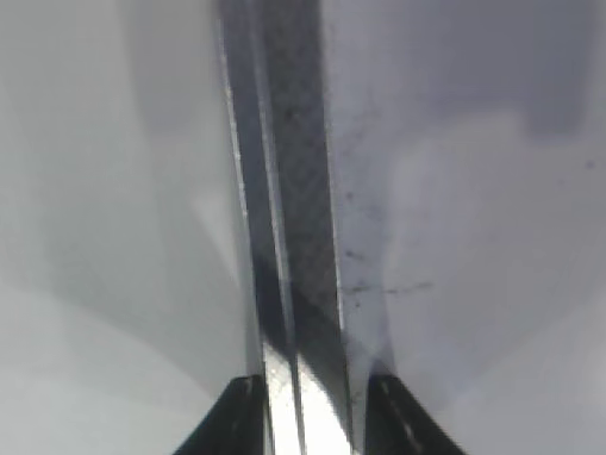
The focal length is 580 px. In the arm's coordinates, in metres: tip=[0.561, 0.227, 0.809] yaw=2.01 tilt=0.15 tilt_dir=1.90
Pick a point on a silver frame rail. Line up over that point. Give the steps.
Silver frame rail: at (299, 359)
Spot straight below the gripper: (311, 403)
Error right in the image ≈ -0.003 m
Error up in the image ≈ 0.010 m
Image right, in the arm's axes = (cos(yaw), sin(yaw)) = (cos(2.01), sin(2.01)) = (-0.425, 0.905)
Image up, in the arm's axes = (-sin(yaw), cos(yaw)) = (-0.905, -0.425)
Move = error right * image right + error up * image up = -0.003 * (-0.425, 0.905) + 0.010 * (-0.905, -0.425) = (-0.008, -0.007) m
New position = tip + move = (0.561, 0.227) + (-0.008, -0.007) = (0.553, 0.220) m
Length of the move = sqrt((-0.008)^2 + (-0.007)^2) = 0.011 m
Already lined up (within 0.02 m)? 0.011 < 0.02, so yes
